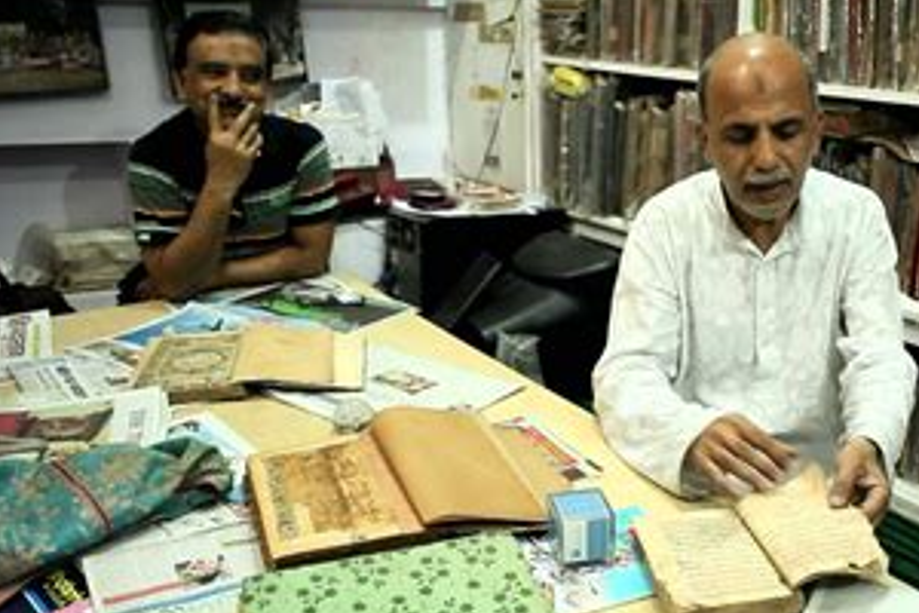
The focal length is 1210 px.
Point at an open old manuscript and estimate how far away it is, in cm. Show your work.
Location: (396, 485)
Edge pixels: (255, 507), (546, 464)
Apparent span = √((546 - 255)² + (507 - 464)²) = 294 px
True span ≈ 32.9 cm
Depth = focal length × true span / apparent span = 1210 × 32.9 / 294 = 135.4 cm
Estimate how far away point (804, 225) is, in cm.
179.1
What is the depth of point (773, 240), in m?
1.797
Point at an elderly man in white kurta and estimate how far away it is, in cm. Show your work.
Location: (761, 304)
Edge pixels: (755, 35), (761, 488)
Apparent span = √((761 - 755)² + (488 - 35)²) = 453 px
True span ≈ 67.1 cm
Depth = focal length × true span / apparent span = 1210 × 67.1 / 453 = 179.2 cm
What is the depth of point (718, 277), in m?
1.802
